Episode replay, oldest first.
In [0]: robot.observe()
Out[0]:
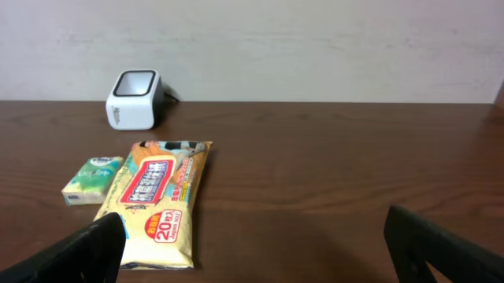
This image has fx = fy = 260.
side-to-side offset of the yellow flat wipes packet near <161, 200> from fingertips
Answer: 97mm left
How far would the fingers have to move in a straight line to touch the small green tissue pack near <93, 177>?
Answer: 312mm
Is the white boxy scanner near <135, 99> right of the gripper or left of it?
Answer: left
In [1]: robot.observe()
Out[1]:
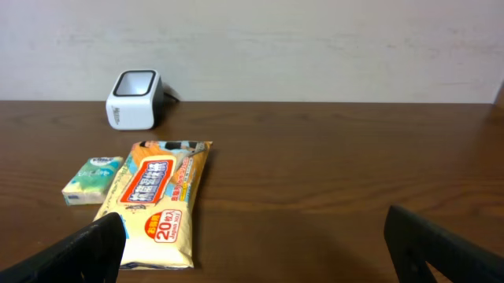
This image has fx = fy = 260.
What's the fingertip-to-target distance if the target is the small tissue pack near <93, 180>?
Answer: 307mm
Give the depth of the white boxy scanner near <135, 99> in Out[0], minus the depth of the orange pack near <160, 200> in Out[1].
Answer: 188mm
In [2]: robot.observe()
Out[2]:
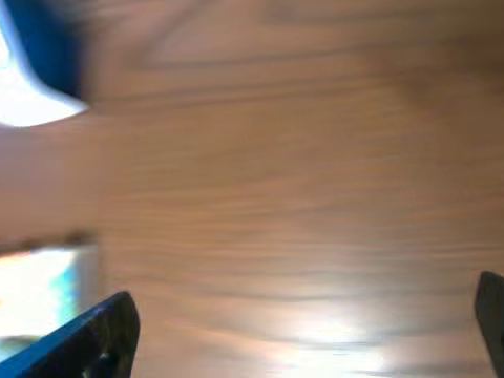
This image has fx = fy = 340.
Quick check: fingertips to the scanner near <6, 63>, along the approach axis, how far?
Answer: 210mm
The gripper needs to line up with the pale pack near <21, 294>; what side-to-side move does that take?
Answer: 265mm left
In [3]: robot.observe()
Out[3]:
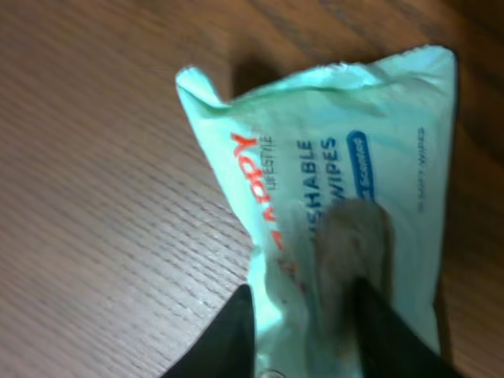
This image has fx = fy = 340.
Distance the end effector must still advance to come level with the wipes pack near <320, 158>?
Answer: 7mm
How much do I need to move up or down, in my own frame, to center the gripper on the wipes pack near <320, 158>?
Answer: 43mm up
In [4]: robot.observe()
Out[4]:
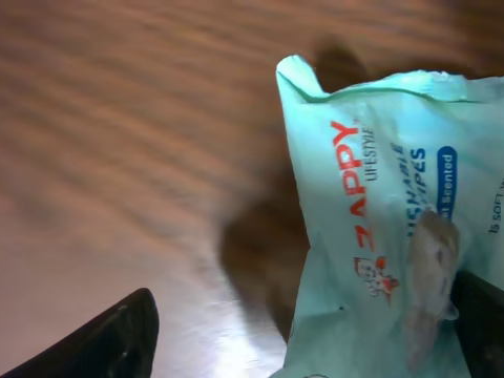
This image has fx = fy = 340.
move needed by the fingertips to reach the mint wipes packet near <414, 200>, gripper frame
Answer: 34mm right, 28mm up, 14mm forward
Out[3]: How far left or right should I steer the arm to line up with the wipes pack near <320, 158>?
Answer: 6mm right
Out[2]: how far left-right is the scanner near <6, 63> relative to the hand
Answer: 230mm left
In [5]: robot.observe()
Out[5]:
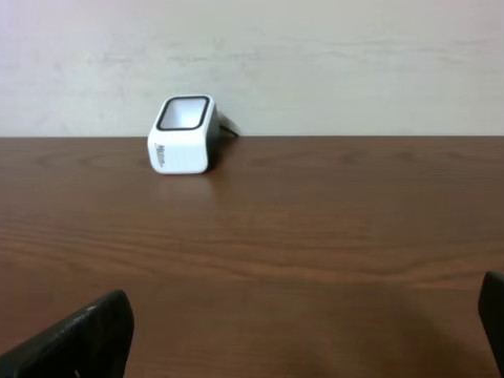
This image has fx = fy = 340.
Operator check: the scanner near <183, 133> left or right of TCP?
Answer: left
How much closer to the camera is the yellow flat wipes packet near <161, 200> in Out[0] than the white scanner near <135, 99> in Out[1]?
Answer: 194mm
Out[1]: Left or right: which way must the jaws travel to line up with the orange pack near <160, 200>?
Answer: left
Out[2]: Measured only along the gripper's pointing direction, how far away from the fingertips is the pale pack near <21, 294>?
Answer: 178mm
